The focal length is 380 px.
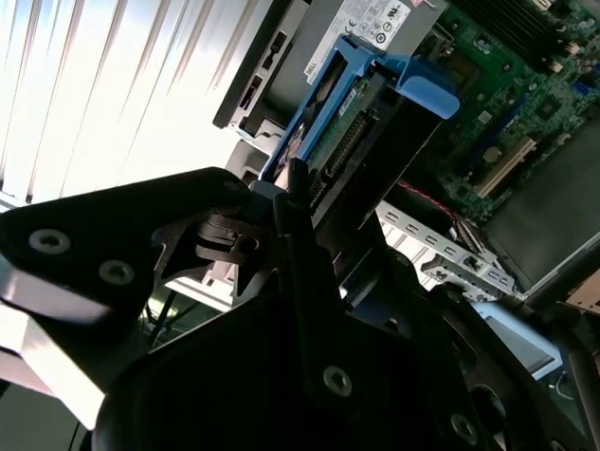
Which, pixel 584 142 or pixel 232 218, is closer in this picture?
pixel 232 218

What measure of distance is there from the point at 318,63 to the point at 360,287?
0.20 metres

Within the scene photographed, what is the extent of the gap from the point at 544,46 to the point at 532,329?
0.41 m

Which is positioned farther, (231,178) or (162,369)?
(231,178)

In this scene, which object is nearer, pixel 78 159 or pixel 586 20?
pixel 586 20

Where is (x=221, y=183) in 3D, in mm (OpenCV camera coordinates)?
(-22, -12, 107)

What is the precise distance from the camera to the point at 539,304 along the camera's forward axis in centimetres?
37.7

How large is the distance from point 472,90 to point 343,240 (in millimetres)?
359

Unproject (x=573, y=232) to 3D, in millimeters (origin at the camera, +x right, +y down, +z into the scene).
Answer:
(281, 7, 381)

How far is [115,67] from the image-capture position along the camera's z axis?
42.5cm

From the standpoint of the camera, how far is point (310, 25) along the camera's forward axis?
25.8 cm

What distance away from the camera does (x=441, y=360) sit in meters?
0.09

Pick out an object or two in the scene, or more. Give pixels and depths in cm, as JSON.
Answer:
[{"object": "light-blue plastic bracket", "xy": [406, 82], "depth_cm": 11.1}]

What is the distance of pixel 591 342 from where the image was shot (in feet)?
1.98

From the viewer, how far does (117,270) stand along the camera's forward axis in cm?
7.1

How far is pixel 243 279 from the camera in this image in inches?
4.41

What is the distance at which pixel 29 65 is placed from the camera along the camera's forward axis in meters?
0.43

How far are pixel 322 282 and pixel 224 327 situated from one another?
2.6 cm
